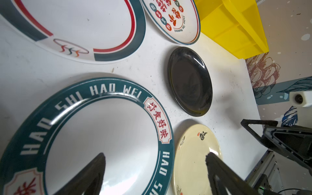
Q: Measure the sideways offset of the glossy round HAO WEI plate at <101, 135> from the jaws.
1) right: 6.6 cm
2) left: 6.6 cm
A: 2) left: 6.6 cm
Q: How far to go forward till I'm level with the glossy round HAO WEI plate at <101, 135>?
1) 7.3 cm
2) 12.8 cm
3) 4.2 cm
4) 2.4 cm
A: 3) 4.2 cm
